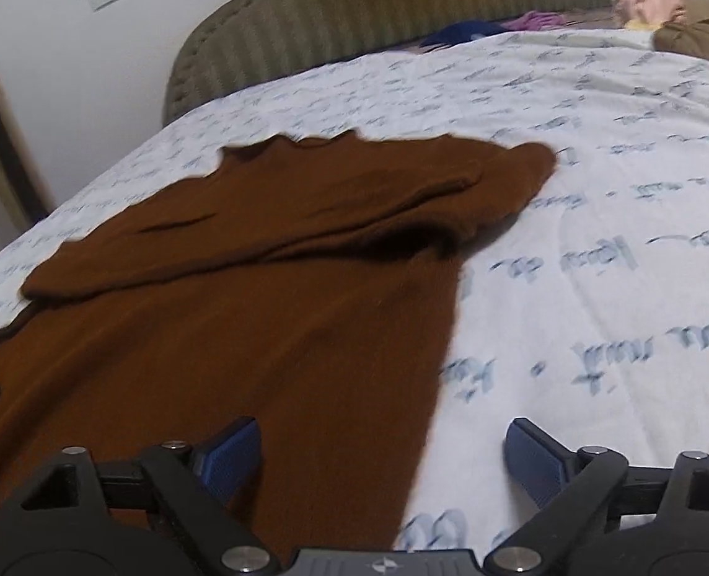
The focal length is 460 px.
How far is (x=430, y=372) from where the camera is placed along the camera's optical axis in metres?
0.180

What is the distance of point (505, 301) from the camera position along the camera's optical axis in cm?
20.5

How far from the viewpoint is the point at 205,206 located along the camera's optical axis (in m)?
0.408

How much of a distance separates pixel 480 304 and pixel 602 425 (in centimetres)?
8.4

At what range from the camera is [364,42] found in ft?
4.792

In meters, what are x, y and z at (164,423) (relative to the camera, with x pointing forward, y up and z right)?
(0.192, -0.060, -0.087)

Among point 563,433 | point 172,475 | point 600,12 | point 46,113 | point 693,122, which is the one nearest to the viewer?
point 172,475

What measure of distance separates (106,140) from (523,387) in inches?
58.99

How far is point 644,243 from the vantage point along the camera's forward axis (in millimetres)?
204

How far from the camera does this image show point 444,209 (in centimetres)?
24.5

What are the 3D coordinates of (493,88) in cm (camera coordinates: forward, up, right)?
(50.4, 24.4, 16.4)

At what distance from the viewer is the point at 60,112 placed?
1169 millimetres

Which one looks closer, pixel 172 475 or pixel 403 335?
pixel 172 475

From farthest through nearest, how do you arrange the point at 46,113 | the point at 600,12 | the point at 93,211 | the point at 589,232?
the point at 600,12 > the point at 46,113 > the point at 93,211 > the point at 589,232

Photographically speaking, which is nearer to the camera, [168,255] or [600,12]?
[168,255]

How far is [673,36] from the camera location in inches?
17.27

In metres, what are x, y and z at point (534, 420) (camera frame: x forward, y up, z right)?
(0.150, -0.047, 0.063)

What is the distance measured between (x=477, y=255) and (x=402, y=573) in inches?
8.03

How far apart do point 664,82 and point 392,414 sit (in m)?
0.436

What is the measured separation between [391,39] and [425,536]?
1.684 meters

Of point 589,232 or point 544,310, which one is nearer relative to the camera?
point 544,310

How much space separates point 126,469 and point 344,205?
25.1cm

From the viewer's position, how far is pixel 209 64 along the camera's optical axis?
1.287 metres
